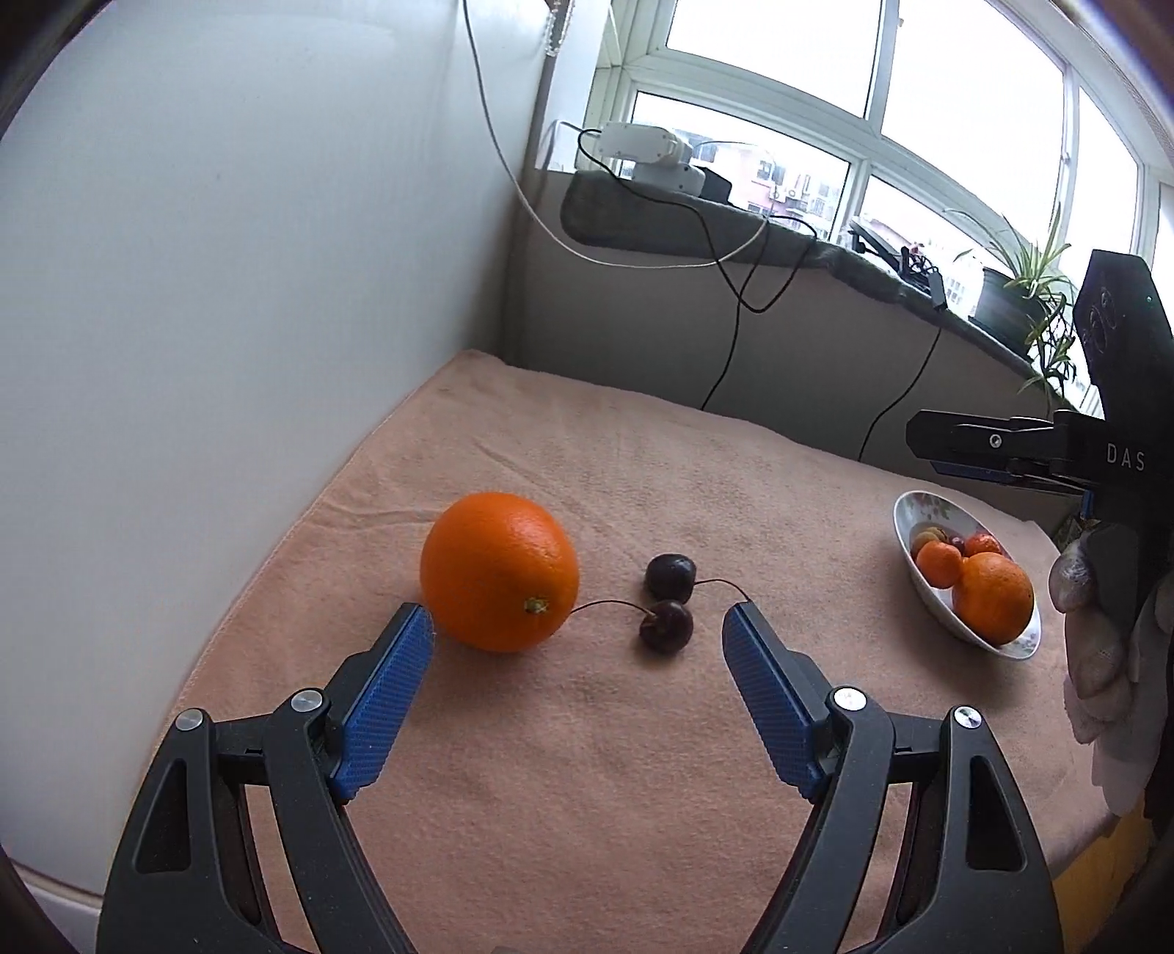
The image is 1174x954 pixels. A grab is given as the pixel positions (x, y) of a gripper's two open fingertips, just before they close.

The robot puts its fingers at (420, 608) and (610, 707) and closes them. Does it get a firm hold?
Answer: No

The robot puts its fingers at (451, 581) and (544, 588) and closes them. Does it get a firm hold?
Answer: No

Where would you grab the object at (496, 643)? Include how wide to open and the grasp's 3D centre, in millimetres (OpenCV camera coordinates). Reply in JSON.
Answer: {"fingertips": [[395, 573], [601, 593]], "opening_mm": 85, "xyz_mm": [-32, 38, 176]}

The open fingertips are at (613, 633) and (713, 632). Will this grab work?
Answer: Yes

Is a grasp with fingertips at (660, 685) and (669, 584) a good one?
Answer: No

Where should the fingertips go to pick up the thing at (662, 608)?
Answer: [[627, 598], [704, 660]]

